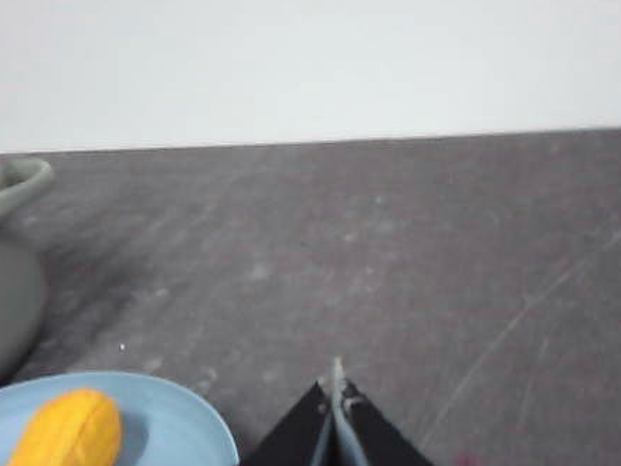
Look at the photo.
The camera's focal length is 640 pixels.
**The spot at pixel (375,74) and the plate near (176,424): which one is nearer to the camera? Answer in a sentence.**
In the depth comparison of the spot at pixel (375,74) and the plate near (176,424), the closer one is the plate near (176,424).

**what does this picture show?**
a robot gripper over a worn dark tabletop, with a blue plate holding something yellow and part of a grey-green container off to the left.

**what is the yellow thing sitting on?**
it's on a blue plate.

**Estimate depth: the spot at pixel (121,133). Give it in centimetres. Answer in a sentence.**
The spot at pixel (121,133) is at a depth of 84.3 centimetres.

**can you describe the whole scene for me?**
a dark grey, scuffed surface fills most of the view, with a plain white area behind it. at the lower left there's a blue plate holding a yellow-orange item that looks like corn, and part of a grey-green rounded container shows at the left edge. the tips of a dark gripper poke in at the bottom.

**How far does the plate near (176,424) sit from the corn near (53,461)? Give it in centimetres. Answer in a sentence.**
Between the corn near (53,461) and the plate near (176,424), the distance is 6.9 centimetres.

